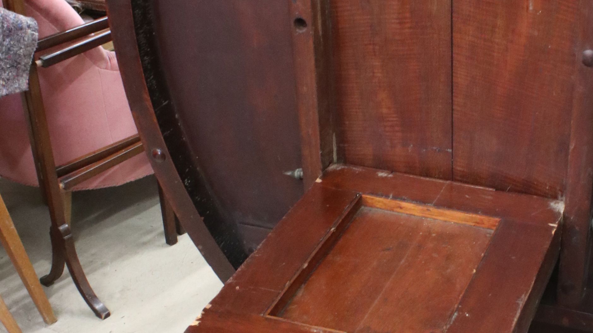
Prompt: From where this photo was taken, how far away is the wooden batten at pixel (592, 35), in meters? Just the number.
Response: 1.75

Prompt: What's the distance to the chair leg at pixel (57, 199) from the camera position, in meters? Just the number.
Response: 2.98

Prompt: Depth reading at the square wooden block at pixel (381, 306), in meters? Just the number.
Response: 1.76

